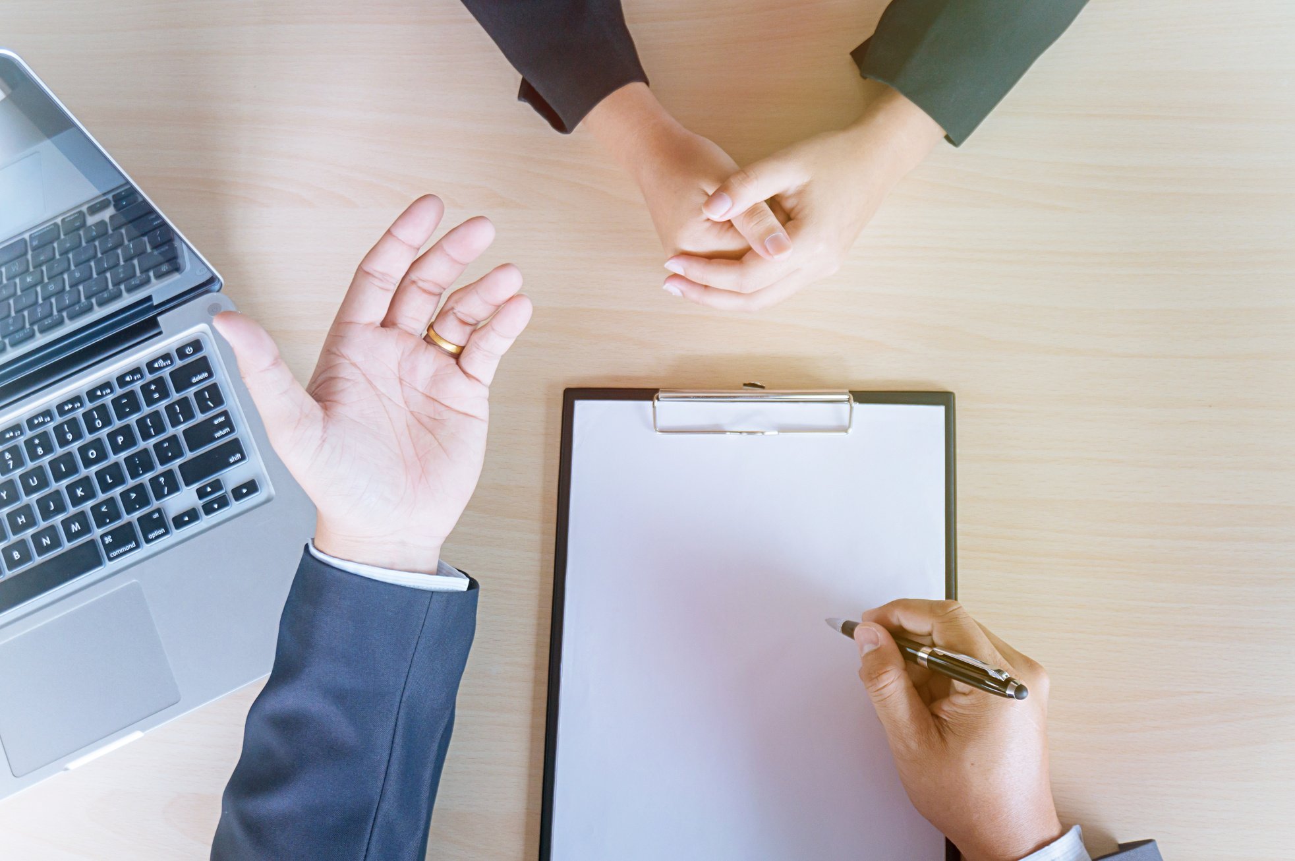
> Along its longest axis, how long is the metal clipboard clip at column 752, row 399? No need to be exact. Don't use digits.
Five inches.
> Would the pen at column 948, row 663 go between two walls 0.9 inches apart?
Yes.
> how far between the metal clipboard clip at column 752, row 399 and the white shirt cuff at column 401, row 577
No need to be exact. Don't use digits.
Nine inches.
